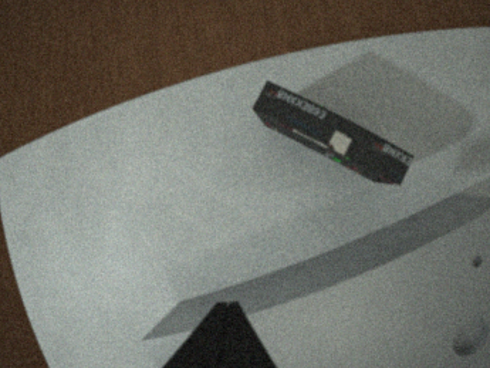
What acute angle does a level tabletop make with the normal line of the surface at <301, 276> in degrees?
0 degrees

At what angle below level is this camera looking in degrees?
79 degrees

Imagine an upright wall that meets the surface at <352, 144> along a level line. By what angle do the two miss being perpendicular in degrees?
0 degrees

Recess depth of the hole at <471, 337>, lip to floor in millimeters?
7 millimeters

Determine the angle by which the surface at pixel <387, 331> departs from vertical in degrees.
90 degrees

